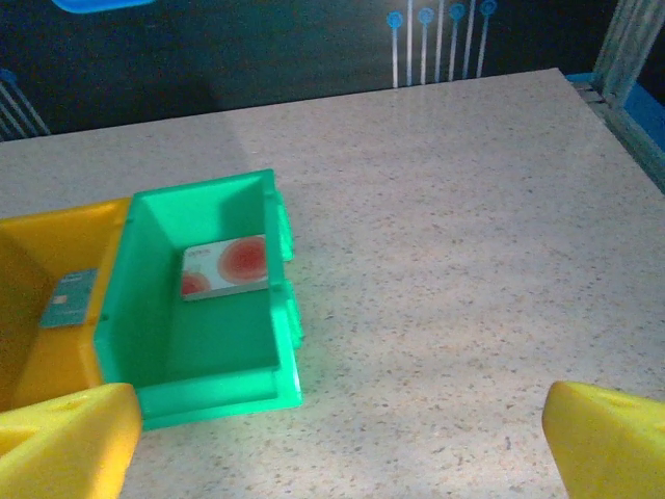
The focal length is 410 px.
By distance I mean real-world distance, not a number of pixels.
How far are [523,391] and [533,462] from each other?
0.146 ft

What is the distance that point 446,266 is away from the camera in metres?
0.350

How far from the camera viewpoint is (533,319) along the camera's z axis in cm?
30.8

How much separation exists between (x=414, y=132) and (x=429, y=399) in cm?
31.7

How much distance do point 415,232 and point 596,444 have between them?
310mm

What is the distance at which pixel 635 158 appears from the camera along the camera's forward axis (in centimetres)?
43.7

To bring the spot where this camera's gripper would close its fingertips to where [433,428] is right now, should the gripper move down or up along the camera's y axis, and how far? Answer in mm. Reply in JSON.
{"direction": "down", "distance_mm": 81}

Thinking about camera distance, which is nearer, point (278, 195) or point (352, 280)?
point (278, 195)

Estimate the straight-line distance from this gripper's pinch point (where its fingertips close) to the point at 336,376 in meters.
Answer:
0.212

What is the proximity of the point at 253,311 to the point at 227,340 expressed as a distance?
31mm

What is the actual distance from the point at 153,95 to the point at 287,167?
0.798 ft

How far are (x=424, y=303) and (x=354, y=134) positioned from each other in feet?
0.816

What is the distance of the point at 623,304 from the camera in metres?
0.308

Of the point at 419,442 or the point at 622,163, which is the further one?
the point at 622,163

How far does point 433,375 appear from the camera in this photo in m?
0.290

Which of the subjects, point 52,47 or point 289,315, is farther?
point 52,47

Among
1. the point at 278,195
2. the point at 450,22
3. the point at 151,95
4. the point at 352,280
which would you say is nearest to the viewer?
the point at 278,195

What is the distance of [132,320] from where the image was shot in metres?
0.288

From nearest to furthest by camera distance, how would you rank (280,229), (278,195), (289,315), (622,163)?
(289,315)
(280,229)
(278,195)
(622,163)

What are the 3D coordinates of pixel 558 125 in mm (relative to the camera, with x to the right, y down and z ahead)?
(256, -146, 460)

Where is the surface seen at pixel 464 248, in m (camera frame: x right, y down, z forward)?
(0.116, -0.004, 0.360)

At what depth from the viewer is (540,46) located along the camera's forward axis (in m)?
0.520

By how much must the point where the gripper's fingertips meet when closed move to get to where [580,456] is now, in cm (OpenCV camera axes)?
(4.8, 0.6, -1.2)

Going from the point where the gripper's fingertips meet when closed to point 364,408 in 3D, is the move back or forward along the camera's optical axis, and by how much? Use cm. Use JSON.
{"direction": "forward", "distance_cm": 18.8}

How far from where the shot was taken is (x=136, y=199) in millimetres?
329

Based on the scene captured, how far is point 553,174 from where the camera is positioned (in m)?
0.409

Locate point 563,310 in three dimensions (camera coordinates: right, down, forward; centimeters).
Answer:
(17.7, 4.4, 31.1)
